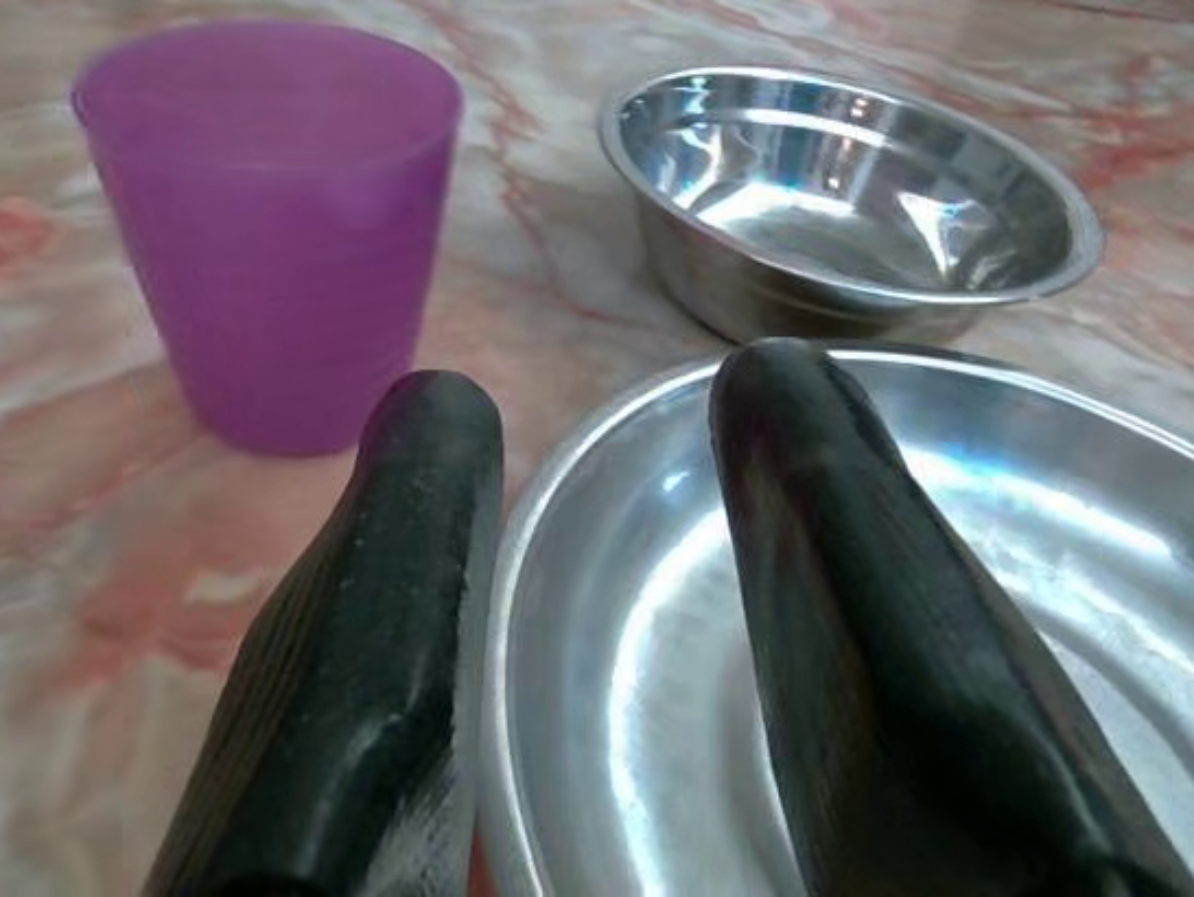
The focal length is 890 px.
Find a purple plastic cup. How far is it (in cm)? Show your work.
Position in the image: (307, 241)
Endpoints: (112, 205), (430, 264)
Apparent span = sqrt((430 - 112)**2 + (264 - 205)**2) = 323 px
Physical span ~ 6.3 cm
Depth = focal length * physical span / apparent span = 890 * 6.3 / 323 = 17.4 cm
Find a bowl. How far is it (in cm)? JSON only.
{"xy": [816, 206], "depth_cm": 31.9}
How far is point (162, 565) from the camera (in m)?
0.187
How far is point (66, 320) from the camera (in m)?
0.245
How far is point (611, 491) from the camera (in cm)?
18.0
